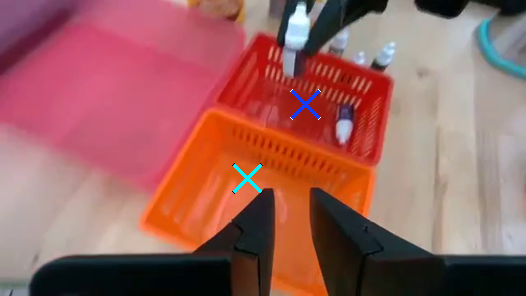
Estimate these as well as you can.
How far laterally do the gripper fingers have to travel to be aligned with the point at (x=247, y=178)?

Estimate: 2.8 centimetres to the left.

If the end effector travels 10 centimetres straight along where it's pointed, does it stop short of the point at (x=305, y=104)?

Yes

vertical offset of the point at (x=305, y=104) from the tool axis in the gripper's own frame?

Target offset 0.1 centimetres up.

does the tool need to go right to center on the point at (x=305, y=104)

Yes

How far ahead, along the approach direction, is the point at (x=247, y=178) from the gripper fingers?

Roughly 13.9 centimetres ahead of the tips.

